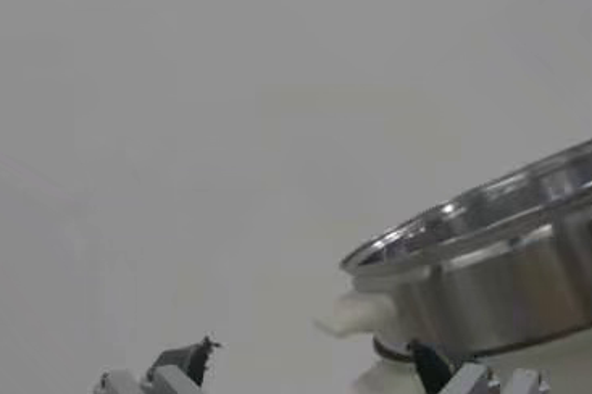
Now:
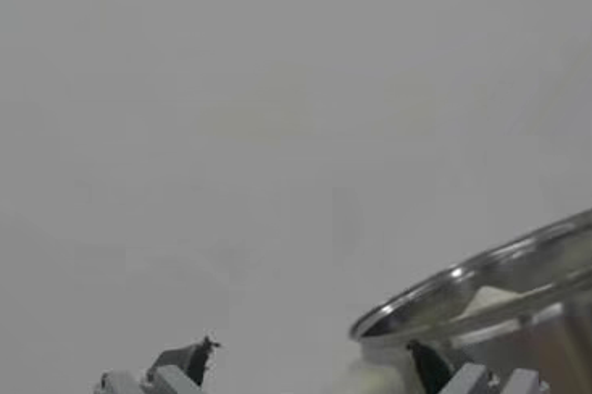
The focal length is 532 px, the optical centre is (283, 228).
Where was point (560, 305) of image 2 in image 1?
[550, 227]
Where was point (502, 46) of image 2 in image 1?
out of view
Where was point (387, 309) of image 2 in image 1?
[379, 244]
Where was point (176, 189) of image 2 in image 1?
[165, 130]
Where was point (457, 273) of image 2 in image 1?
[448, 209]
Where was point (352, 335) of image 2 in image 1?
[343, 267]
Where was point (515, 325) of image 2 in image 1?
[505, 247]
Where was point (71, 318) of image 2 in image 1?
[63, 261]
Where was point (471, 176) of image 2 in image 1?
[463, 115]
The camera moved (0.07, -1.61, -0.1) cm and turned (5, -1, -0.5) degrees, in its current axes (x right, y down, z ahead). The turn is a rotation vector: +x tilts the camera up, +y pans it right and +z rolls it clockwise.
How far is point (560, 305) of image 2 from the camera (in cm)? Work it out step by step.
Same point in image 1: (550, 227)
Lens distortion: small
Without the rotation = (550, 227) rotated by (-5, 1, 0.5) degrees = (563, 276)
Disparity in y = 276 - 305 = -29 px
Pixels from centre = 276 - 228 = 48 px
Depth = (focal length · move down - pixels from centre · move ahead) / disparity = (532 · (-1.61) - 48 · (-0.1)) / (-29) = (-856.52 - (-4.8)) / (-29) = -851.72 / (-29) = 29.4 cm
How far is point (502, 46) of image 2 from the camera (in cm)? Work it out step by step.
Same point in image 1: out of view, so can't triangulate
Depth ≈ 74.3 cm
